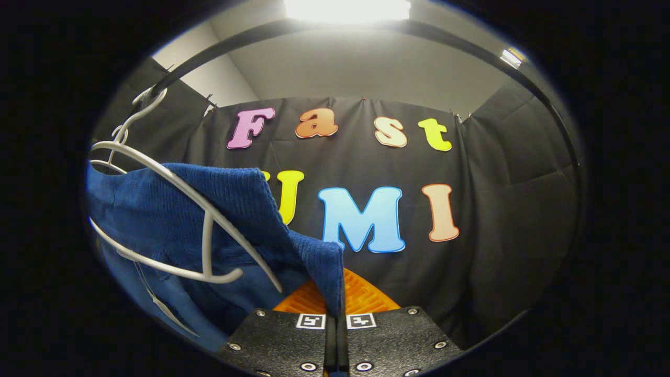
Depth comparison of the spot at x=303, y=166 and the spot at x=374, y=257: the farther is the spot at x=303, y=166.
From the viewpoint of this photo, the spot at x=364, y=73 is 1.658 m away.
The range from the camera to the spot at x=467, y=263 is 0.533 m.
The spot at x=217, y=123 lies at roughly 0.779 m from the camera.
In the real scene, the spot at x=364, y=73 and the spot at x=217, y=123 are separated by 1.924 m, point to point.
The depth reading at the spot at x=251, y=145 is 0.776 m.
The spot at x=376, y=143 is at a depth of 0.759 m.
